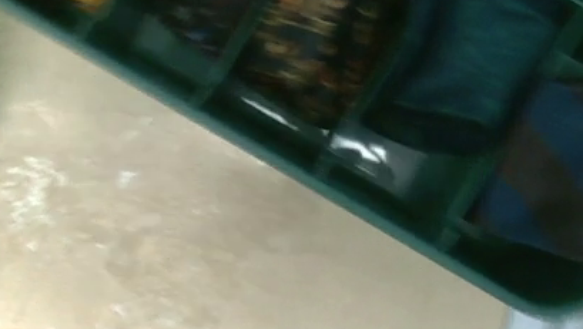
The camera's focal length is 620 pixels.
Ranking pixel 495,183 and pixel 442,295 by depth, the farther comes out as pixel 442,295.
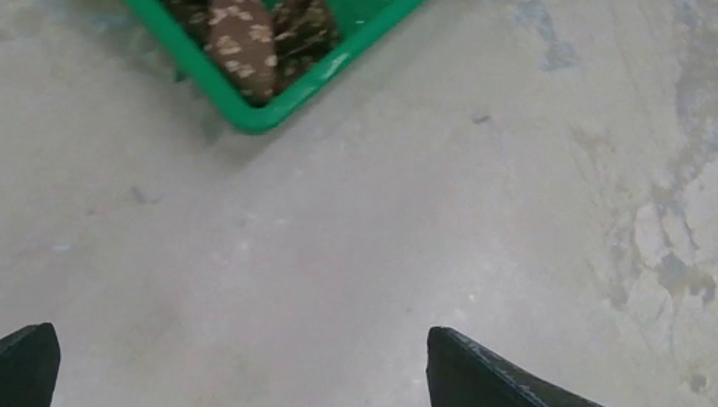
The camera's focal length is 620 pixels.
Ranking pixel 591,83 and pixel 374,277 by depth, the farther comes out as pixel 591,83.
